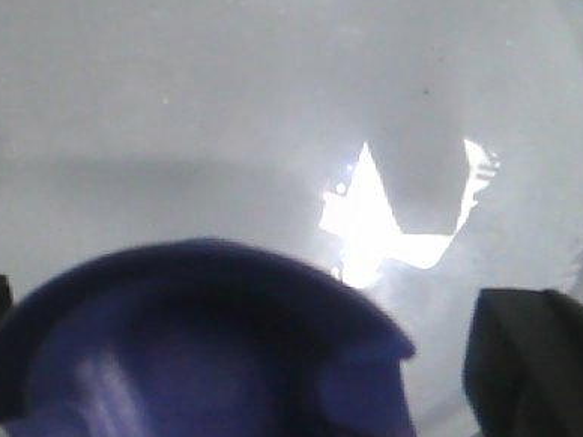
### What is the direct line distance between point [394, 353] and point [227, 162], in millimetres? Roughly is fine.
around 63 mm

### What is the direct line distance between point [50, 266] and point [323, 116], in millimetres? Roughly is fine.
around 64 mm

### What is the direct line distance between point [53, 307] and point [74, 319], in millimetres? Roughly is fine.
around 5 mm

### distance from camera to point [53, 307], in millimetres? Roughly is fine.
around 86 mm

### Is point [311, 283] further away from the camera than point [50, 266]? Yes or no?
no

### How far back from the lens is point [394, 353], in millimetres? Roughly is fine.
around 92 mm

